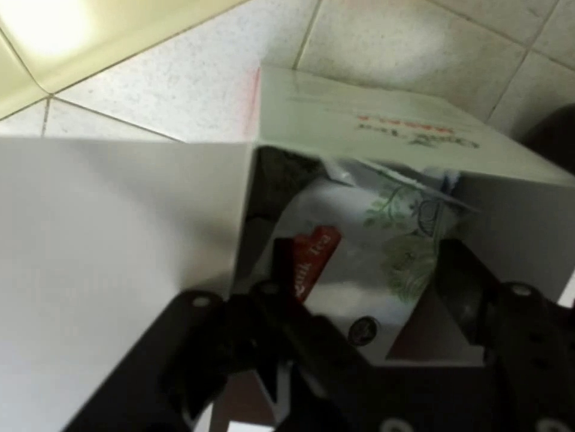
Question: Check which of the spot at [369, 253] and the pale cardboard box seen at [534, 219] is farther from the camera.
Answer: the spot at [369, 253]

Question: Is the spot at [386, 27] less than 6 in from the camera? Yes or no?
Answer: no

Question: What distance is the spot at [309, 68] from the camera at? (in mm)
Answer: 223 mm

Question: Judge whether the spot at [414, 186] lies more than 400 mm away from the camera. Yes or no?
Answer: no

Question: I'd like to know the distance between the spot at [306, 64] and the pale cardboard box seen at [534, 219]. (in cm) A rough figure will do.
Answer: 13 cm

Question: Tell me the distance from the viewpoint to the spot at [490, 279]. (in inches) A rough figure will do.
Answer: 5 in

